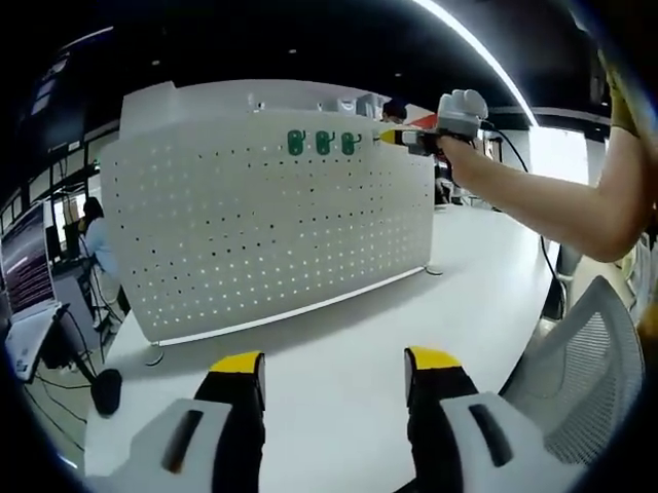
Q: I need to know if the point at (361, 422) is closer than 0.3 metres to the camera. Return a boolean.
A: True
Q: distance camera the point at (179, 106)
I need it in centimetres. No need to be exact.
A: 177 centimetres.
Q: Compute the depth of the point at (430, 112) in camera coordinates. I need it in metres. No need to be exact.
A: 3.60 metres.
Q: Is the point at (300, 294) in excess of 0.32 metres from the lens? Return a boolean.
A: True
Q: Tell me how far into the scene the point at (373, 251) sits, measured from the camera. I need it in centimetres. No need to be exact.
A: 47 centimetres.
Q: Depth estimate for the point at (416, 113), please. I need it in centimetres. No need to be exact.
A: 350 centimetres.
